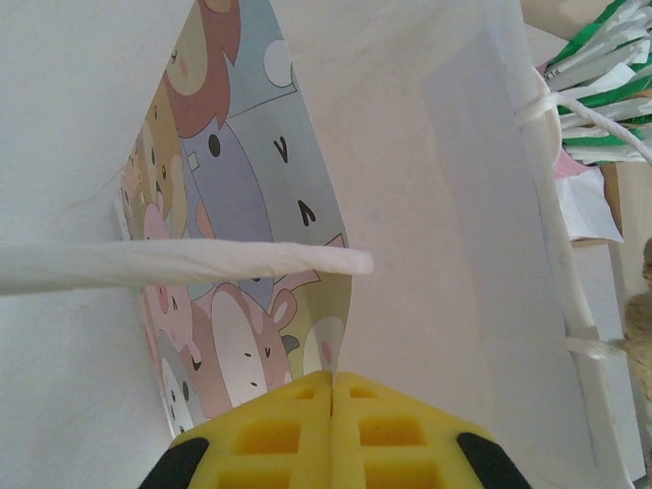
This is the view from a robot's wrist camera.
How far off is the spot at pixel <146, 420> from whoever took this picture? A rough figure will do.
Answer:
0.30 m
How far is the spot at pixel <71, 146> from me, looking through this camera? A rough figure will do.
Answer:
0.30 m
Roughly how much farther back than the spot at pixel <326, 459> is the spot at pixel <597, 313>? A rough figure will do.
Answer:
0.54 m
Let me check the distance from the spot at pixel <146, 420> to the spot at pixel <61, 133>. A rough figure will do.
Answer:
0.22 m
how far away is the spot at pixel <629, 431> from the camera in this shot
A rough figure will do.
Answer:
0.60 m
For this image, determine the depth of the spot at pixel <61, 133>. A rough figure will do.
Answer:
0.30 m
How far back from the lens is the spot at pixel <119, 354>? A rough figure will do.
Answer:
0.30 m
